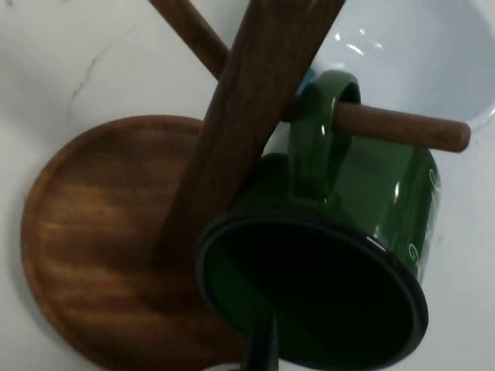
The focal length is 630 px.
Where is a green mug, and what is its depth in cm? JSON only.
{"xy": [303, 278], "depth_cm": 29.5}
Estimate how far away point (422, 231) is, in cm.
23.9
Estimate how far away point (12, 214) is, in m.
0.306
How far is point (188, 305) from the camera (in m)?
0.320
